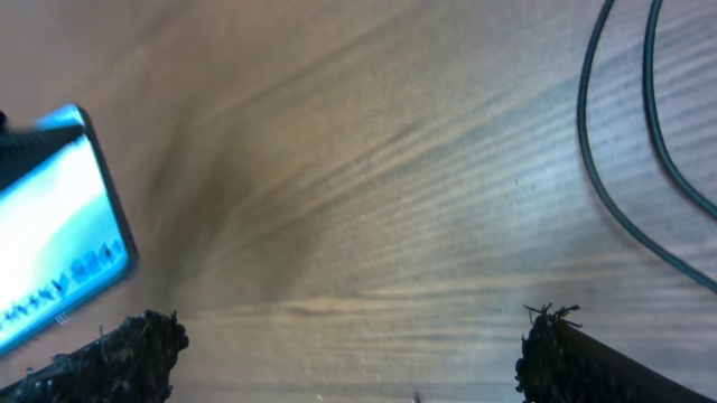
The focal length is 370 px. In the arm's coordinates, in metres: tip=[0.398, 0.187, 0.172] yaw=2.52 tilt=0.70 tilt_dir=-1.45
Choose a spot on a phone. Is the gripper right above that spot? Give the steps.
Phone: pixel (56, 242)
Spot straight below the gripper: (485, 266)
Error right in the image ≈ -0.170 m
Error up in the image ≈ 0.019 m
Image right, in the arm's axes = (cos(yaw), sin(yaw)) = (cos(2.52), sin(2.52)) = (-0.813, 0.582)
Image up, in the arm's axes = (-sin(yaw), cos(yaw)) = (-0.582, -0.813)
Move = error right × image right + error up × image up = -0.170 × (-0.813, 0.582) + 0.019 × (-0.582, -0.813) = (0.127, -0.114) m
Goal = tip + move = (0.398, 0.187) + (0.127, -0.114) = (0.525, 0.073) m
Distance to move = √(0.127² + (-0.114)²) = 0.171 m
Lined up (within 0.02 m)? 0.171 ≥ 0.02, so no
